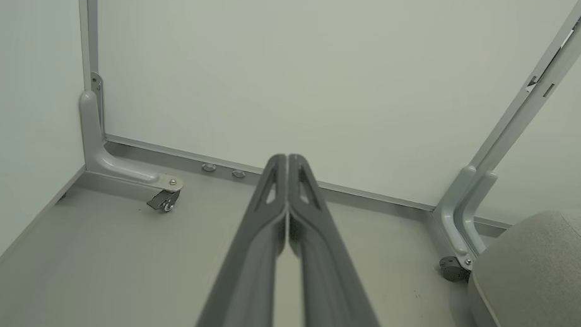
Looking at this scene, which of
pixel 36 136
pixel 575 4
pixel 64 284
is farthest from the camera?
pixel 575 4

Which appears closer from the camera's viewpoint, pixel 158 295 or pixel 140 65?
pixel 158 295

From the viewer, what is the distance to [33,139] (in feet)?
1.435

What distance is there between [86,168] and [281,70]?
45.1 cm

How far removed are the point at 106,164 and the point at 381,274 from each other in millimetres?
643

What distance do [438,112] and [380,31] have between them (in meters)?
0.241

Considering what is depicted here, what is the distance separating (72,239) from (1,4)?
422 mm

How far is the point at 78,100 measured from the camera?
0.527 m

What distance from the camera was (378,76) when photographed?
0.661 meters

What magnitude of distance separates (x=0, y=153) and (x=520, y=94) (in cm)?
96.7

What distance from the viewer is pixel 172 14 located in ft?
1.860

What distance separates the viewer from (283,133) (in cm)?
73.3

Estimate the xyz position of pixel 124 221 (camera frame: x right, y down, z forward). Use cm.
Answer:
(-34.6, 12.3, 63.6)

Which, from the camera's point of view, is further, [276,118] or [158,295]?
[276,118]

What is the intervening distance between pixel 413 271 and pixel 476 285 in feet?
0.487

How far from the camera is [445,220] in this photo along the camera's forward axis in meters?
0.845

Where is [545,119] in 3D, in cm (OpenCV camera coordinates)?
(60.5, -10.4, 73.3)

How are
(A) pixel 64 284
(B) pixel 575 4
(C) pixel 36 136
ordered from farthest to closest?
(B) pixel 575 4 → (A) pixel 64 284 → (C) pixel 36 136

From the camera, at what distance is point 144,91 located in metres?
0.656

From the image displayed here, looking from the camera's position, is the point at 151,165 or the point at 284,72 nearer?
the point at 284,72

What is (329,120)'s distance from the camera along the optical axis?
28.22 inches

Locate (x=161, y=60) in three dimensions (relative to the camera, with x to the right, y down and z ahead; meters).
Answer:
(-0.266, -0.212, 0.618)

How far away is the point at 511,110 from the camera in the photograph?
722 millimetres
